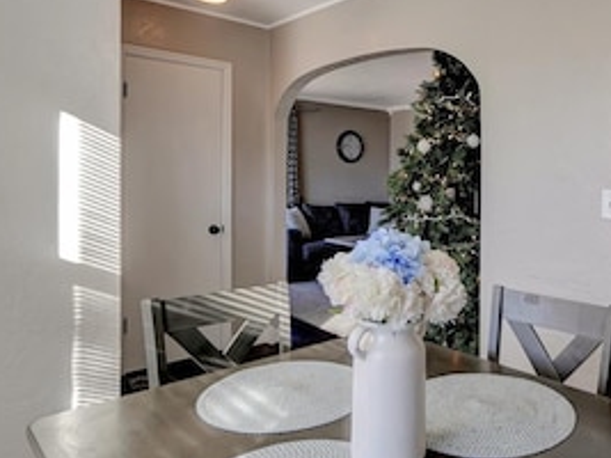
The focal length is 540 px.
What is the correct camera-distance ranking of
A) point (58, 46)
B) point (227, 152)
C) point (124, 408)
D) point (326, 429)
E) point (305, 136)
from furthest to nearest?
1. point (305, 136)
2. point (227, 152)
3. point (58, 46)
4. point (124, 408)
5. point (326, 429)

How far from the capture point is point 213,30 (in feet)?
12.7

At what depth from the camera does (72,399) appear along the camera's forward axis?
2.55 meters

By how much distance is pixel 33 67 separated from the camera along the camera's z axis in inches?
92.3

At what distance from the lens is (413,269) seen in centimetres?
102

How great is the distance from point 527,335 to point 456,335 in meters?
1.23

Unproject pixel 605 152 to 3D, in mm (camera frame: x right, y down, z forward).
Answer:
(1179, -297, 1897)

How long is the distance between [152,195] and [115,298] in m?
1.28

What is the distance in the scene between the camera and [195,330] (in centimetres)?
189

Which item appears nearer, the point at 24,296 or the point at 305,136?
the point at 24,296

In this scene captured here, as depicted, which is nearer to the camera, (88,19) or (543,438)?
(543,438)

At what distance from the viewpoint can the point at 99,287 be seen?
2.55 meters

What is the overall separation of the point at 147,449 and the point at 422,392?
578 mm

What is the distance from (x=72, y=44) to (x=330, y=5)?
1.64 meters

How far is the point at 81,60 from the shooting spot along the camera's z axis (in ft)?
7.92

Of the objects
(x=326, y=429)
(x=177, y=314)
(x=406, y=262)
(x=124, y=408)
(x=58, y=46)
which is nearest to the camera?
(x=406, y=262)

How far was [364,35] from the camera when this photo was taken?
3167mm

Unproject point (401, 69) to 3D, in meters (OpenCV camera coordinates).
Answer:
(1.03, -1.65, 5.42)

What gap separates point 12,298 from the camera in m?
2.40

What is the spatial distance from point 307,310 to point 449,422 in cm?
421

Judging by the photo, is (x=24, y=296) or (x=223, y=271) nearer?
(x=24, y=296)

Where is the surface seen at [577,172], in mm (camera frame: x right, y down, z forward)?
(1120, -226, 2014)

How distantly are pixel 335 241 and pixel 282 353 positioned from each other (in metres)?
5.07
